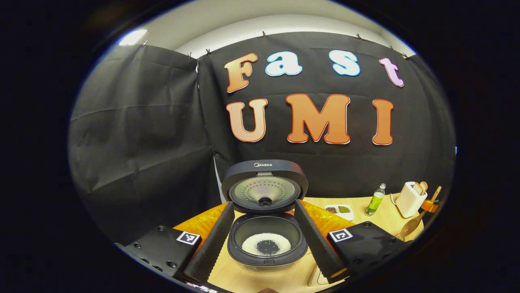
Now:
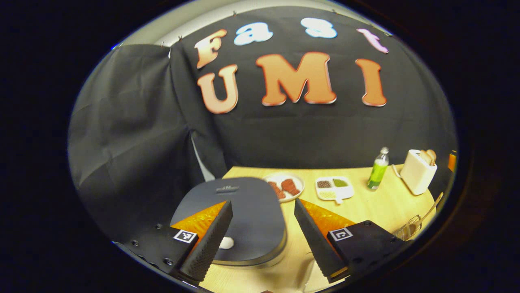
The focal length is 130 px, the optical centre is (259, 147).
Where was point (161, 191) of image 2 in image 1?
[179, 205]
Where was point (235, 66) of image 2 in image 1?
[265, 101]
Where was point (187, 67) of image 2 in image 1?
[215, 86]
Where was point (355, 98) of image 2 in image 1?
[366, 139]
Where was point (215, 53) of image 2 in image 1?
[246, 81]
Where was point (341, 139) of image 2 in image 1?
[349, 174]
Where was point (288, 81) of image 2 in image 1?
[312, 123]
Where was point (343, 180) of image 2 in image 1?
[346, 207]
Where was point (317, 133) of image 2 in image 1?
[331, 168]
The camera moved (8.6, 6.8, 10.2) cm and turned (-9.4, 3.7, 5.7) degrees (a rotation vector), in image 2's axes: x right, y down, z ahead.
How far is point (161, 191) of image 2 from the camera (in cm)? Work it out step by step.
In image 1: (179, 205)
Lens distortion: too large to triangulate
Depth by eye ~ 62.8 cm
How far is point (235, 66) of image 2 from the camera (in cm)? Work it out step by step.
In image 1: (265, 101)
Lens distortion: too large to triangulate
Depth by eye ~ 58.8 cm
